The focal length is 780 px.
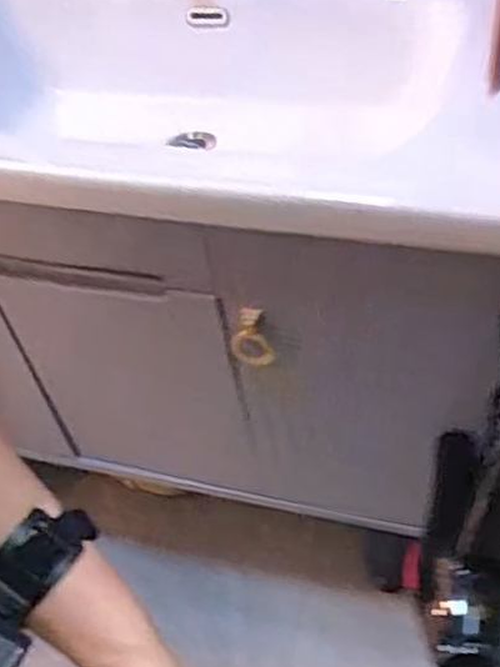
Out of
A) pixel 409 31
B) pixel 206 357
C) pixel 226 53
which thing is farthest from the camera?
pixel 226 53

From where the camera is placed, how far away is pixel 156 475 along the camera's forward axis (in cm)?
104.1

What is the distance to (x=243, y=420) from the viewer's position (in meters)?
0.918

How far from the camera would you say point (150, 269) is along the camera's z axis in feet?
2.525

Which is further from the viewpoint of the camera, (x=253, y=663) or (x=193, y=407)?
(x=253, y=663)

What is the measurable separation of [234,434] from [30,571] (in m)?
0.520

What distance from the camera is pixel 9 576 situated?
0.426 m

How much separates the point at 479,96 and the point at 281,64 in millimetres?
261

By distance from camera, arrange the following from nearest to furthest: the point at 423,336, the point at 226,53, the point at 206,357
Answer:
1. the point at 423,336
2. the point at 206,357
3. the point at 226,53

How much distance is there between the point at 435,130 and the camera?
1.001 m

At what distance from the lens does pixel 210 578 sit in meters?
1.203

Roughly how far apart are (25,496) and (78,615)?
0.069 m

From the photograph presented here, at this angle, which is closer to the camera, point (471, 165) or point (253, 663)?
point (471, 165)

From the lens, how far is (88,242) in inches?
30.48

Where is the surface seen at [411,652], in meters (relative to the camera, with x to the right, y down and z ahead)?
(0.227, 0.447, 1.081)

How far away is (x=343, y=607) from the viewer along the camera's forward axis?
1142 millimetres

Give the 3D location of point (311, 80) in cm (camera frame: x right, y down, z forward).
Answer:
(8.2, -33.1, 102.2)

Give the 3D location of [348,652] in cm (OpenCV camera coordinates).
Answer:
(14.1, 45.4, 110.7)

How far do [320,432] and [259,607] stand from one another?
416mm

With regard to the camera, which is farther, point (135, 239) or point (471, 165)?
point (471, 165)

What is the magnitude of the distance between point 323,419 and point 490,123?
44.2cm

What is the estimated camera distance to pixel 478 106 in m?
0.973

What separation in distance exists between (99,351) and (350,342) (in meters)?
0.310
